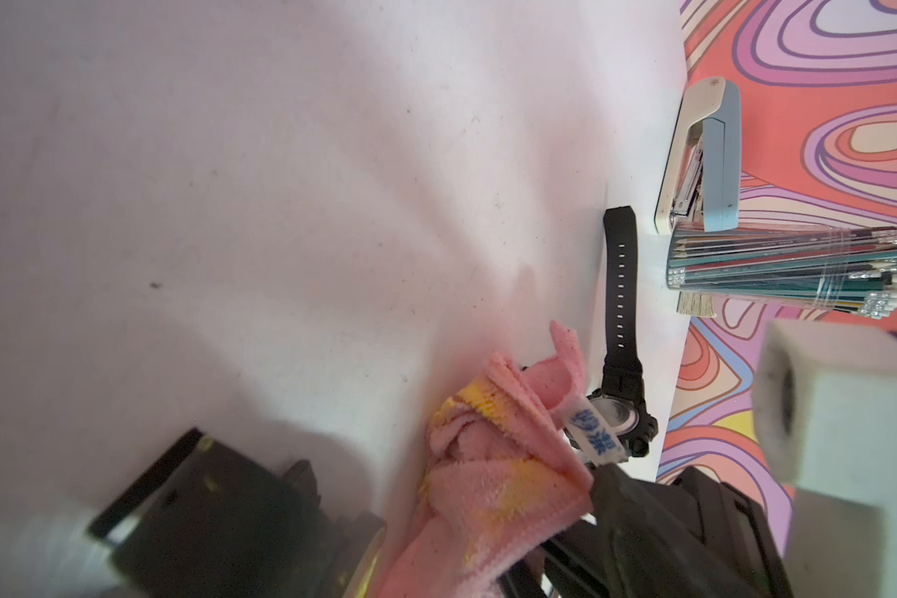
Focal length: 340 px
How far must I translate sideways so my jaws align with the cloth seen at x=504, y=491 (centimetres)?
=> Close to 1.8 cm to the right.
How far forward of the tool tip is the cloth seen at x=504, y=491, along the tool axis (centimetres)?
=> Roughly 1.3 cm.
